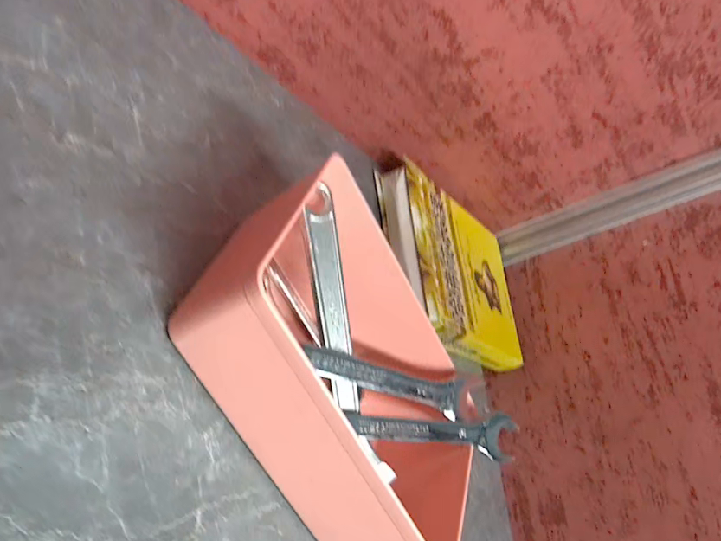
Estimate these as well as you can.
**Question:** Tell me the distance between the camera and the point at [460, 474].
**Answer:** Approximately 44.8 cm

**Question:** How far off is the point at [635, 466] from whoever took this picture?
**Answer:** Approximately 76.0 cm

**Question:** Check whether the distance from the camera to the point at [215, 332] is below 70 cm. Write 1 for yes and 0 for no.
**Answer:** 1

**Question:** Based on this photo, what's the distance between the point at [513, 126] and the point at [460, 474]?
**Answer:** Approximately 38.8 cm

